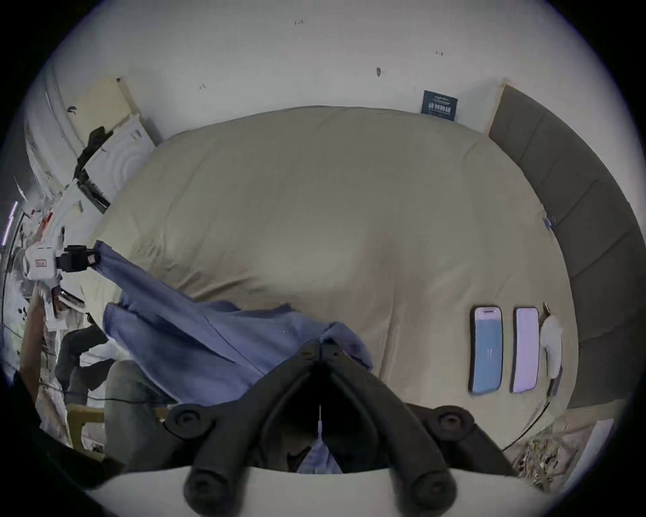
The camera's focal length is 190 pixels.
what depth is pixel 354,324 at
Use metres. Just the number. -> 0.271
Which of pixel 241,204 and pixel 317,119 is at the front, depth-wise? -> pixel 241,204
What is the depth value of pixel 418,378? Use metres. Just the number. -> 0.223
